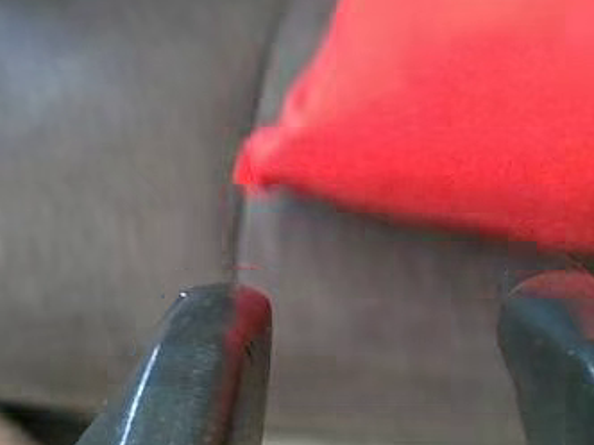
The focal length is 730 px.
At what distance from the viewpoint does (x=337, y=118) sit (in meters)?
0.342

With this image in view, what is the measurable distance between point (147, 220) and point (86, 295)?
7.2 centimetres

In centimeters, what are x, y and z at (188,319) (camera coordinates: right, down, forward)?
(-1.2, 1.1, 8.0)

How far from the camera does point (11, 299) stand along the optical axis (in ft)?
1.780

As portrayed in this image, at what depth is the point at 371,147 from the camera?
33.1cm

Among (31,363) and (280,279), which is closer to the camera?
(280,279)

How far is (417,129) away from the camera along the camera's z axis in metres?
0.312

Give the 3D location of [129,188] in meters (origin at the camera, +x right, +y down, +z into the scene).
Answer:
(-0.114, -0.023, 0.508)

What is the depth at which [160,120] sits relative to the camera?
1.715 feet

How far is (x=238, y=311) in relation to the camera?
0.271 ft

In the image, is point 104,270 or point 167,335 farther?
point 104,270

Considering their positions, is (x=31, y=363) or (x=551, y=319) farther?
(x=31, y=363)

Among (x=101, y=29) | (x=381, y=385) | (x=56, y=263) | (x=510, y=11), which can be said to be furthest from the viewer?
(x=101, y=29)

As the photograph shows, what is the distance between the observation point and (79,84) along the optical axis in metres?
0.572

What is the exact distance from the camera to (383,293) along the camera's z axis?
0.416 meters

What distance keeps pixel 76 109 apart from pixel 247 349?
515mm

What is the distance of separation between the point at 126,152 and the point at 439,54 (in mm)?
282

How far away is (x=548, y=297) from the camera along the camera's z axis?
8.3cm

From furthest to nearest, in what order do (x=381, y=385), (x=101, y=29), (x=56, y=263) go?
(x=101, y=29) > (x=56, y=263) > (x=381, y=385)

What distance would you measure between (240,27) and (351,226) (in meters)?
0.208

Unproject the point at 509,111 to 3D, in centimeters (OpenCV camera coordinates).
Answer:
(8.4, -4.4, 28.6)

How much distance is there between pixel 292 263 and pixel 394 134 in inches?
5.83

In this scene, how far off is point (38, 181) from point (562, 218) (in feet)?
1.268
